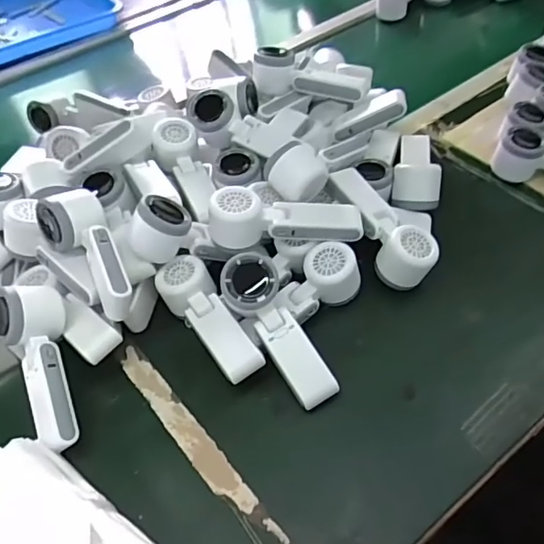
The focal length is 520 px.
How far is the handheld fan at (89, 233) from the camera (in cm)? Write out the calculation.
Edge pixels: (65, 192), (114, 322)
Actual size: about 14.6 cm
Size in pixels = sqrt((114 - 65)^2 + (322 - 192)^2) = 139 px
Distance = focal length * actual size / size in pixels = 520 * 14.6 / 139 = 54.6 cm
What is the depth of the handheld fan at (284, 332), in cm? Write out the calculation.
Edge pixels: (233, 256), (318, 406)
Actual size: about 17.6 cm
Size in pixels = sqrt((318 - 233)^2 + (406 - 256)^2) = 172 px
Distance = focal length * actual size / size in pixels = 520 * 17.6 / 172 = 53.2 cm
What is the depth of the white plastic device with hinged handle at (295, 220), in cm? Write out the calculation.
Edge pixels: (208, 217), (361, 217)
Actual size: about 16.9 cm
Size in pixels = 361 - 208 = 153 px
Distance = focal length * actual size / size in pixels = 520 * 16.9 / 153 = 57.4 cm
